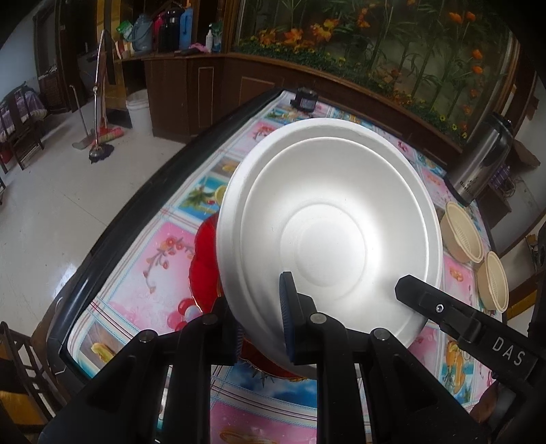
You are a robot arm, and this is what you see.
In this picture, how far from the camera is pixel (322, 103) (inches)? 21.4 inches
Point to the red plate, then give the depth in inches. (203, 260), 7.0 inches
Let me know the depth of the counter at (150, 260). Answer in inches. 8.2 inches
